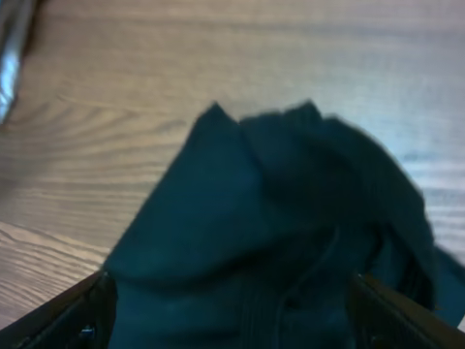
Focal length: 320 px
Quick one: fingertip distance to the dark fabric at (284,208)?
(A) 17 mm
(B) 70 mm
(C) 34 mm
(D) 143 mm
=> (D)
